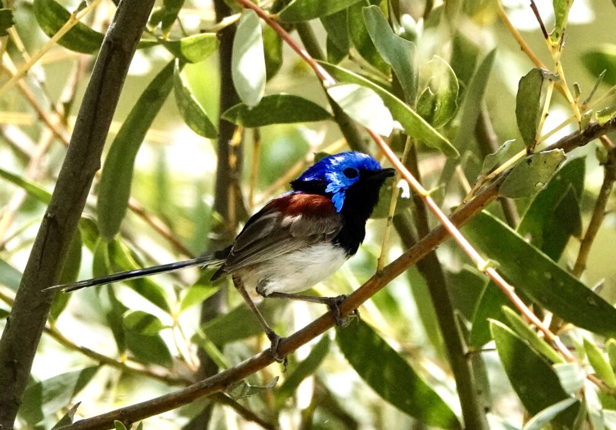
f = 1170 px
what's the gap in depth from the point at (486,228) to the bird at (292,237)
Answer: 9.0 cm
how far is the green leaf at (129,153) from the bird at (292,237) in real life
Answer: 9.2 cm
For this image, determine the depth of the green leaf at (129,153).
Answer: 37.1 cm
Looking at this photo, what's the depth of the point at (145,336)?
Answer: 39.0 cm
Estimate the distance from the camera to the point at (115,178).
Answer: 37.1 cm
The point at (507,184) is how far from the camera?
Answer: 31.1 cm
